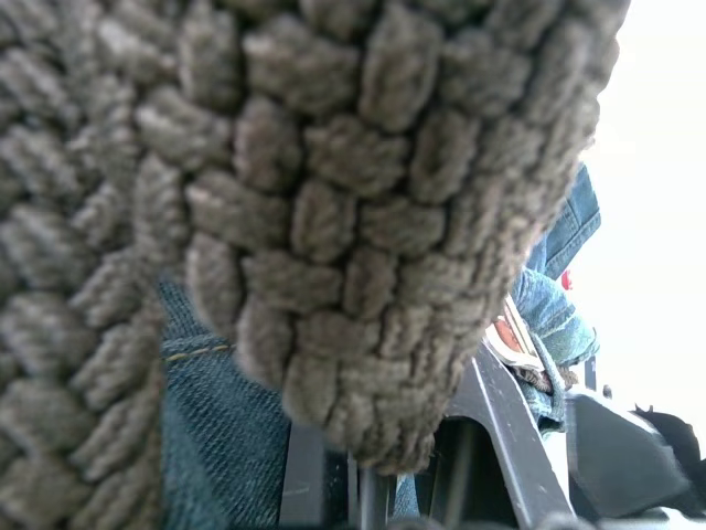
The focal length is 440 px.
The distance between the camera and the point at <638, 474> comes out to 135 millimetres.
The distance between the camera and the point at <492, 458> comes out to 61 millimetres.
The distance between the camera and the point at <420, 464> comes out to 62 millimetres.
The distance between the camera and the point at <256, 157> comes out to 45 millimetres.
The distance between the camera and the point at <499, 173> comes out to 47 millimetres.
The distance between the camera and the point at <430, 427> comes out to 60 millimetres.
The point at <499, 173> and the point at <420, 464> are 42 millimetres apart.
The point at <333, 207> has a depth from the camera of 47 millimetres.
